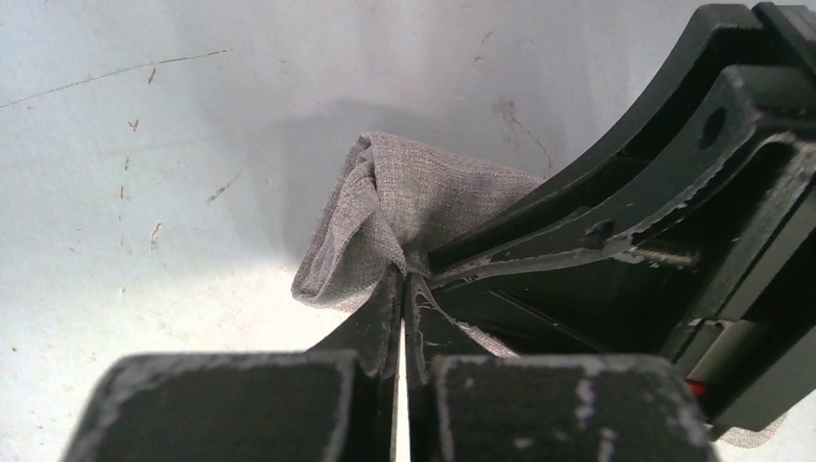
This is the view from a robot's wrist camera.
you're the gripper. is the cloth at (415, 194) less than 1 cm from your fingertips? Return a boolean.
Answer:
false
